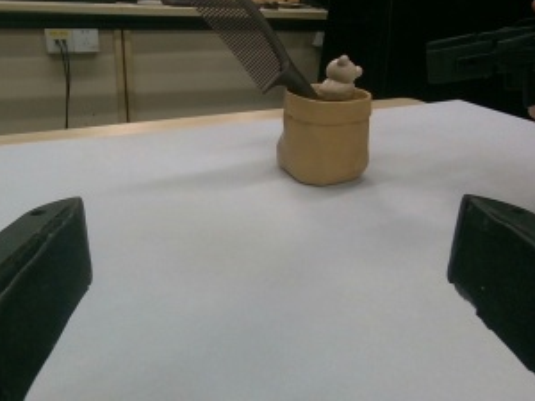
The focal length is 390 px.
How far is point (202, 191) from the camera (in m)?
0.330
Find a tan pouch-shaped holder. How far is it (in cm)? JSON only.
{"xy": [323, 145], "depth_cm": 33.2}
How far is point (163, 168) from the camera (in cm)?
36.6
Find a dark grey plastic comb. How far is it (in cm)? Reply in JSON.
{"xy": [229, 11], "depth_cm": 31.2}
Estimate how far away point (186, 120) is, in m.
0.558
